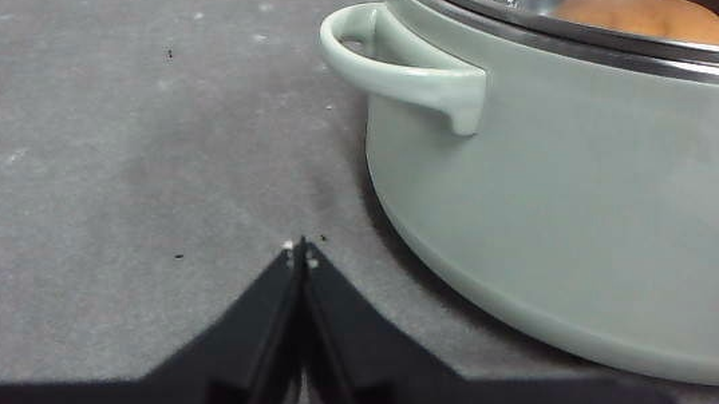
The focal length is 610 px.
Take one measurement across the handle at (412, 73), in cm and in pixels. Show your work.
True size ~ 7.1 cm
Opposite edges: (327, 17), (478, 117)
Size in the image = sqrt((478 - 327)**2 + (117 - 17)**2) = 181 px
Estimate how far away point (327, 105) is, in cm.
42.4
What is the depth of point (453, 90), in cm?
20.7
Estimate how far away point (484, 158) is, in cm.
21.9
